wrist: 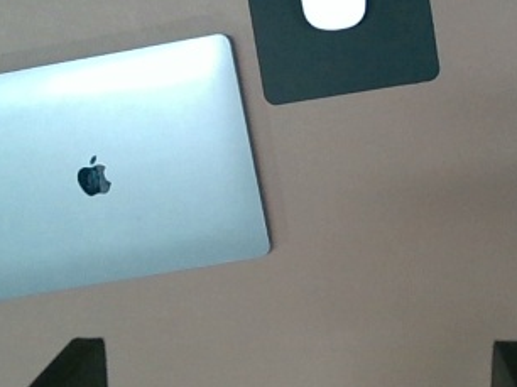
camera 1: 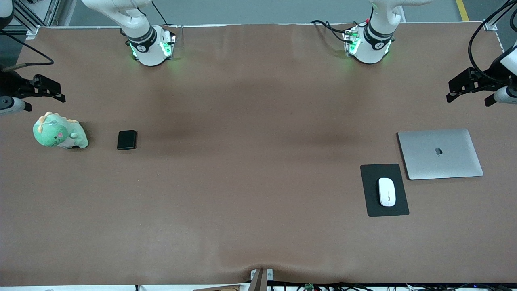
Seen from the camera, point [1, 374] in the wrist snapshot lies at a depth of six hundred ninety-eight millimetres.
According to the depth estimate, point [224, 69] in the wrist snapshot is five hundred ninety-seven millimetres from the camera.
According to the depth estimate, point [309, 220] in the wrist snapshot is six hundred twenty-seven millimetres from the camera.
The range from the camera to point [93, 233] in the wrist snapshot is six hundred forty-nine millimetres.
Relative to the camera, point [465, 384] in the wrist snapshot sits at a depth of six hundred forty-six millimetres.
